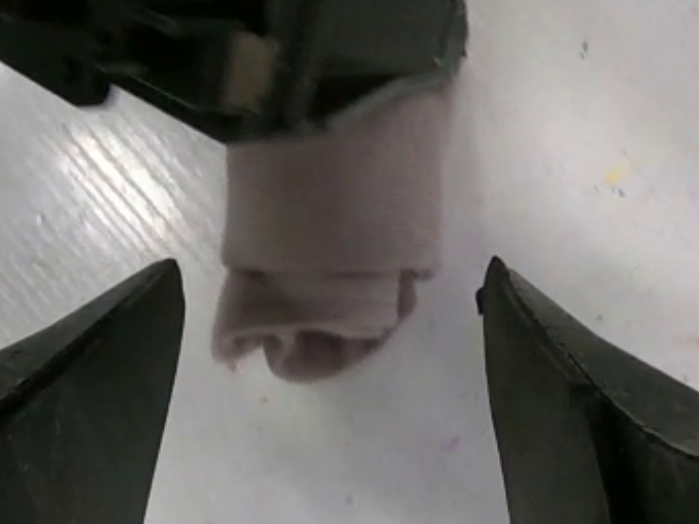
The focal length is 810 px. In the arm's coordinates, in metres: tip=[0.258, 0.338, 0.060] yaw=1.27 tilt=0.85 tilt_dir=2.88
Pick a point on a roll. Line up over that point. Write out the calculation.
Roll: at (338, 235)
Going straight down, the gripper lands at: (337, 271)
Gap right in the picture ≈ 0.000 m
Gap up in the picture ≈ 0.008 m
Picture right, in the arm's axes = (cos(yaw), sin(yaw)) = (cos(1.27), sin(1.27)) = (0.296, 0.955)
Picture up, in the arm's axes = (-sin(yaw), cos(yaw)) = (-0.955, 0.296)
Move = gap right * picture right + gap up * picture up = 0.000 * (0.296, 0.955) + 0.008 * (-0.955, 0.296) = (-0.008, 0.002) m
New position = tip + move = (0.258, 0.338) + (-0.008, 0.002) = (0.250, 0.340) m
Length of the move = sqrt((-0.008)^2 + 0.002^2) = 0.008 m
Lined up before moving (within 0.02 m)? 0.008 < 0.02, so yes
